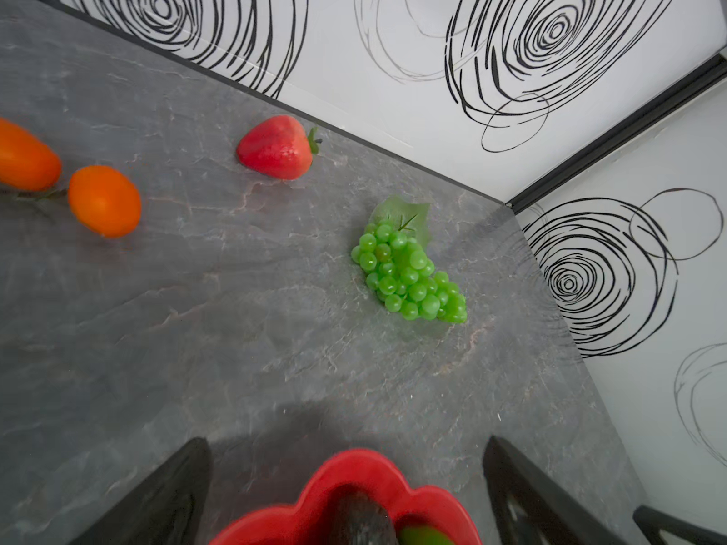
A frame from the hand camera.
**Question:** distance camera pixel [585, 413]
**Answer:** 51.5 centimetres

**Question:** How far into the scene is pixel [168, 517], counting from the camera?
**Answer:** 7.0 centimetres

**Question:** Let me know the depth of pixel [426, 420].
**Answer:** 30.9 centimetres

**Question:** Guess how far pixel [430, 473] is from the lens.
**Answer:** 28.5 centimetres

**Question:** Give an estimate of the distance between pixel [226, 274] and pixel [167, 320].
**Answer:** 5.6 centimetres

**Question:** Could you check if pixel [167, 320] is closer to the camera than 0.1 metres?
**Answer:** no

